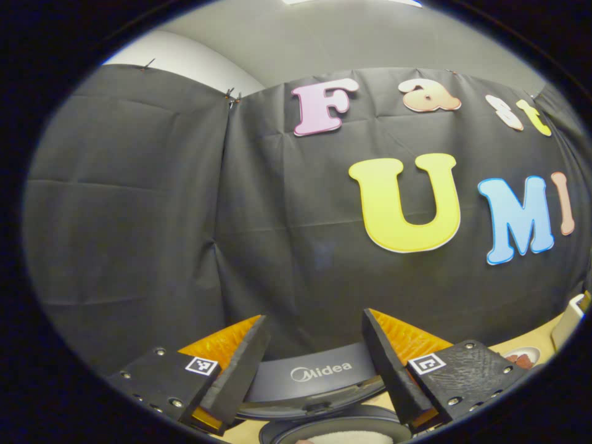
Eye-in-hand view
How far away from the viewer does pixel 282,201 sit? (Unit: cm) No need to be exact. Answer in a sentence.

It's roughly 68 cm from the lens.

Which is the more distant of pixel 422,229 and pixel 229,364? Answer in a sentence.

Pixel 422,229 is further.

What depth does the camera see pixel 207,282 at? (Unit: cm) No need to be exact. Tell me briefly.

Roughly 61 cm from the viewpoint.

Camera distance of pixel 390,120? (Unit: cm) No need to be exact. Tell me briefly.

Maybe 59 cm.

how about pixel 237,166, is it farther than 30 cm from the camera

Yep.

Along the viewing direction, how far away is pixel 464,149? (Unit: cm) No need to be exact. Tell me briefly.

About 45 cm.

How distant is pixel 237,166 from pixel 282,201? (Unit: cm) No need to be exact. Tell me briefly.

Roughly 28 cm.

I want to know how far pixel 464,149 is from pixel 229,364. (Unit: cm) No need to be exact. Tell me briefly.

82 cm or so.

